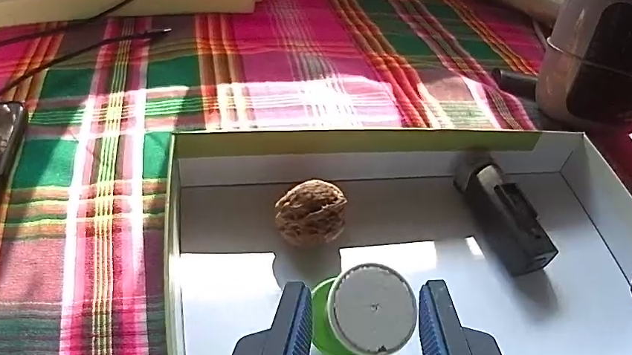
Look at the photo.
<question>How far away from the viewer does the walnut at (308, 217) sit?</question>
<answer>19.3cm</answer>
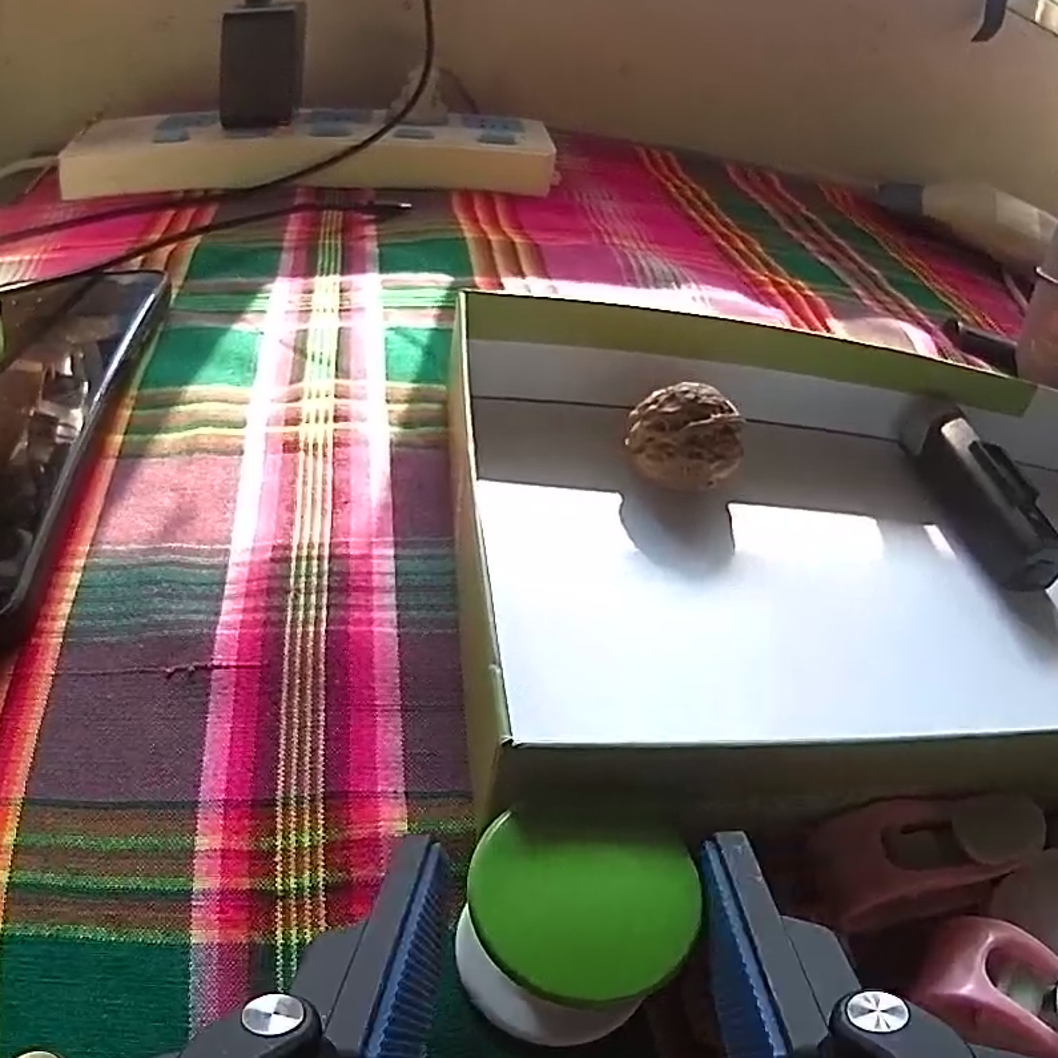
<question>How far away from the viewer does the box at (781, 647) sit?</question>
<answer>18.8cm</answer>
